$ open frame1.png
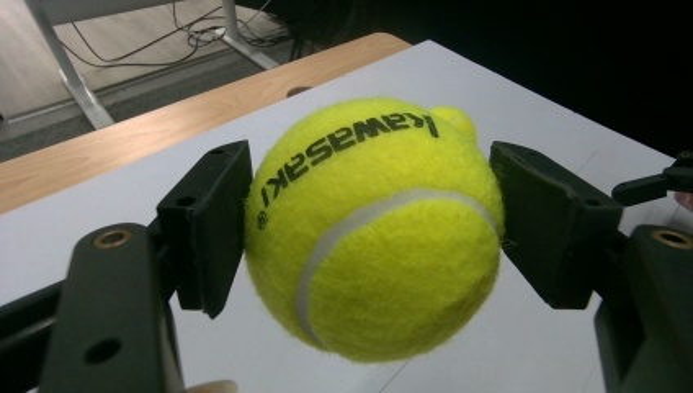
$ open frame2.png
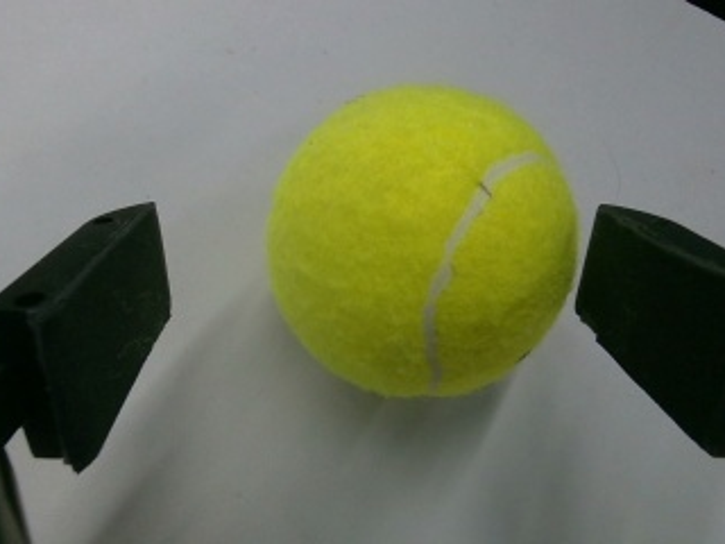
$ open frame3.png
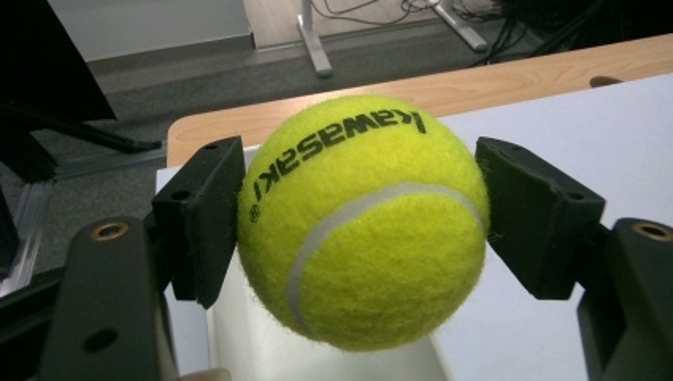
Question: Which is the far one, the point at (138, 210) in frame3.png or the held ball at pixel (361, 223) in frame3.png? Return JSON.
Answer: {"result": "point at (138, 210) in frame3.png"}

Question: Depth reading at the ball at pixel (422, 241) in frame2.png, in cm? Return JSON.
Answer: {"result_cm": 8.2}

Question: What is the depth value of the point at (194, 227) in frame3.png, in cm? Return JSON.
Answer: {"result_cm": 7.3}

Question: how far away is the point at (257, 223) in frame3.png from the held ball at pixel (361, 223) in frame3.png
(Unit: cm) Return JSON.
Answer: {"result_cm": 2.2}

